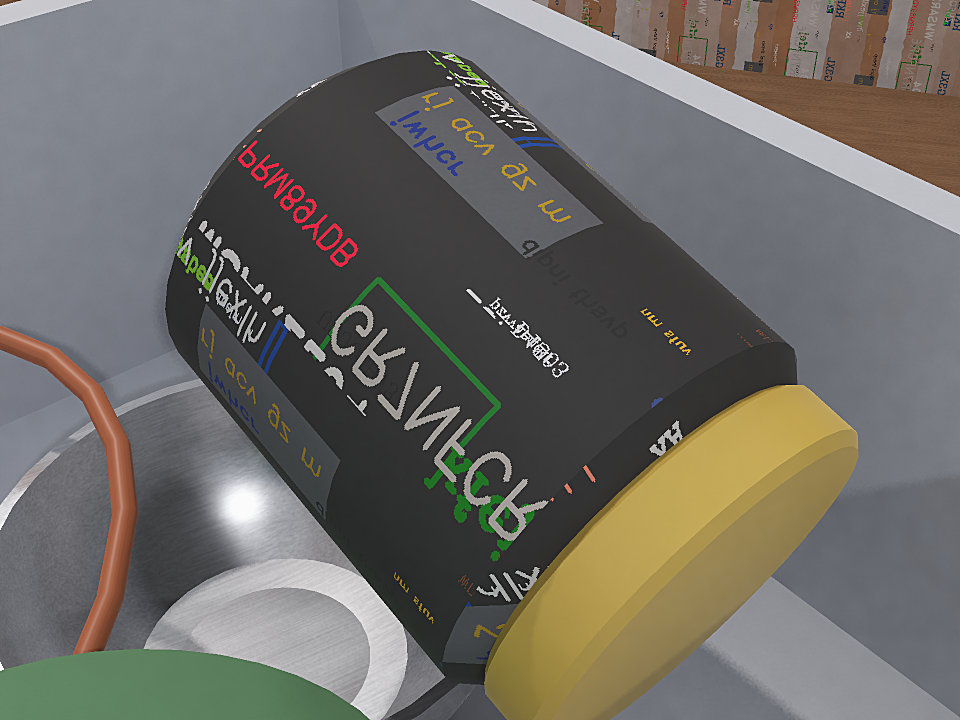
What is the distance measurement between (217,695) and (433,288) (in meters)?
0.087

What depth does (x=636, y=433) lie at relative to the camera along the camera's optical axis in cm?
19.1

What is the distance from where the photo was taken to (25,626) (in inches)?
10.97

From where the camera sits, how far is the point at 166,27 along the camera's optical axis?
0.346 metres

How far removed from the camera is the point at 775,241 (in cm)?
27.7

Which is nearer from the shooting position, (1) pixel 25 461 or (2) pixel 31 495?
(2) pixel 31 495

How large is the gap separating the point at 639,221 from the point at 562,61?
3.88 inches

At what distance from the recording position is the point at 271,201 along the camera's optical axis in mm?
218

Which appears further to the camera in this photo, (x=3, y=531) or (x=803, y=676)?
(x=803, y=676)

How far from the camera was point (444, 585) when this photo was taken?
7.89 inches

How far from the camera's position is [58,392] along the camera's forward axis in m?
0.382

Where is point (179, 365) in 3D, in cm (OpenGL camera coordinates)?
(-9.4, -0.2, -39.7)

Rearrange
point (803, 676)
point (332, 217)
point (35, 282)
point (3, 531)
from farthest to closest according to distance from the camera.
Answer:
point (35, 282), point (803, 676), point (3, 531), point (332, 217)

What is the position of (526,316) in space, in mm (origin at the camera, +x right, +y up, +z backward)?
(7, 7, -200)

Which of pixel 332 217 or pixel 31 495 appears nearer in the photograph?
pixel 332 217

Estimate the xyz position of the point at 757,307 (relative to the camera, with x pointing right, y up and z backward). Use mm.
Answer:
(64, 12, -290)

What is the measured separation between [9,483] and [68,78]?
0.373ft

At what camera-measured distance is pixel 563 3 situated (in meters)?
2.403

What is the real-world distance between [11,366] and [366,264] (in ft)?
0.647

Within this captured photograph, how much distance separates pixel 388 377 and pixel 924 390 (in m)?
0.121

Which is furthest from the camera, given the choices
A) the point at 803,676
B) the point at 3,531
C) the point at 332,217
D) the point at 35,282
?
the point at 35,282

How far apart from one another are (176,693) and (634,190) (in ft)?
0.519

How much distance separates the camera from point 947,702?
0.965ft
